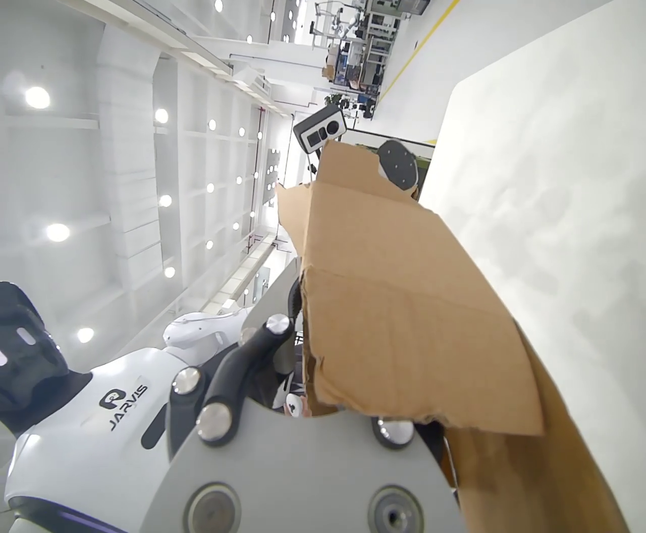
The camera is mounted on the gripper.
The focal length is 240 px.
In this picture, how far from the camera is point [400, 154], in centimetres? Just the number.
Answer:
25
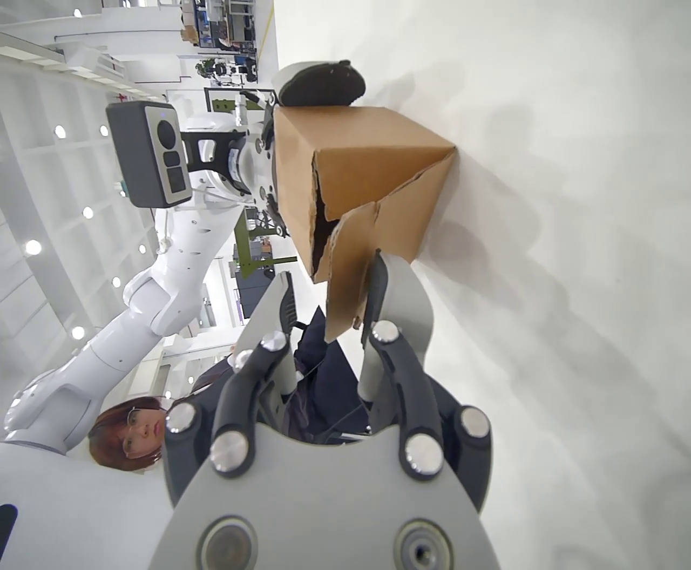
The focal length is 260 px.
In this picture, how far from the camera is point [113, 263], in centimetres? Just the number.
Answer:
512
